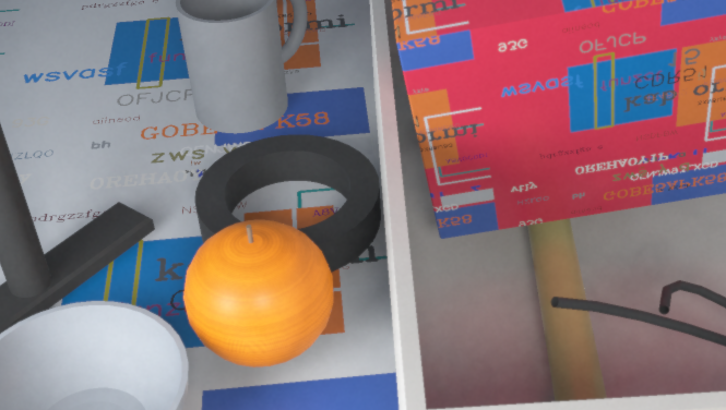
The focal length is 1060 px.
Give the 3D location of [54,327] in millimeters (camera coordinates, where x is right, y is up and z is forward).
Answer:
(-158, -63, 542)

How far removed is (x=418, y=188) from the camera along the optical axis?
66.3 cm

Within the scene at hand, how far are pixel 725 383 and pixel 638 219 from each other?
0.424 ft

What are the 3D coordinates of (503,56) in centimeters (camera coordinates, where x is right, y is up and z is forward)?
(6.3, 6.7, 47.5)

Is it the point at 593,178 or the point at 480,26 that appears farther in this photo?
the point at 593,178

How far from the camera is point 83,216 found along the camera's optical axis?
663 mm

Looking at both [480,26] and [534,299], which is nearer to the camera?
[480,26]

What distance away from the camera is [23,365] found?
0.537 metres

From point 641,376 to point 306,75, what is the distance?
13.81 inches

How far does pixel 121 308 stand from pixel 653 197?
28.5 cm

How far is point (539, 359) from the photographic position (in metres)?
0.549

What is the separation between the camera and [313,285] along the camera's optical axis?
1.729ft

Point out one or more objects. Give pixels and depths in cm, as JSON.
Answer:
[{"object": "mug", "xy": [238, 49], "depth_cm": 68.2}, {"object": "bowl", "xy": [73, 394], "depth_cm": 54.5}]

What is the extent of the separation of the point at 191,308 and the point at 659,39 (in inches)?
10.17

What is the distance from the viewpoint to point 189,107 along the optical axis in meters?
0.750

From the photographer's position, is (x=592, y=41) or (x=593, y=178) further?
(x=593, y=178)

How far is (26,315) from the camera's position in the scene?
0.586 meters

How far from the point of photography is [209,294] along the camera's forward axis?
1.703 ft
